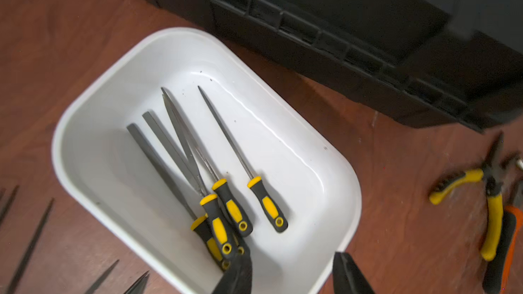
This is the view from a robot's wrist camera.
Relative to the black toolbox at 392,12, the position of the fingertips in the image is lower.
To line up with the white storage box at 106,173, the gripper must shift left.
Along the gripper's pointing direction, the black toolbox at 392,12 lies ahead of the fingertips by 4 in.
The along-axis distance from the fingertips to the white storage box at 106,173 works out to 5 in.
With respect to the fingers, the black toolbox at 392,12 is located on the right.
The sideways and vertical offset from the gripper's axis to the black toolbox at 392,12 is 2 in to the right and 3 in up.
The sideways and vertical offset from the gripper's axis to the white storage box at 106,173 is 7 in to the left and 2 in down.
